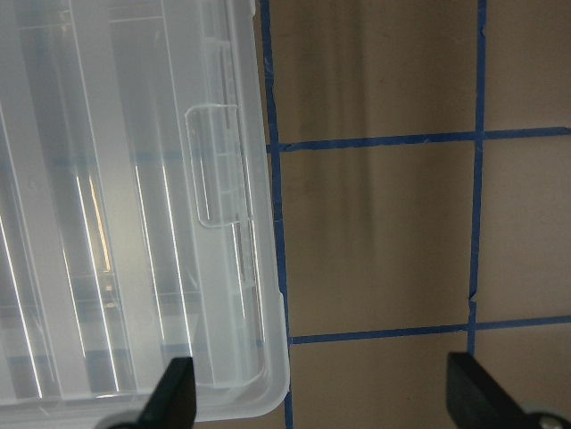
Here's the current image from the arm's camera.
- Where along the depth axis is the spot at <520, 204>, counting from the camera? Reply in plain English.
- 50.0 centimeters or so.
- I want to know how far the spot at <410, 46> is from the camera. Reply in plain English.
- Estimated at 45.8 centimeters.
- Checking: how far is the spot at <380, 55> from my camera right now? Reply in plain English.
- About 45.8 centimeters.
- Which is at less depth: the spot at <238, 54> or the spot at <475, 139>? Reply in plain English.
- The spot at <238, 54> is in front.
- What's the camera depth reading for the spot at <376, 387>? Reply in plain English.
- Close to 54.2 centimeters.
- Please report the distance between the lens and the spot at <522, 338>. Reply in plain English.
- Roughly 53.7 centimeters.
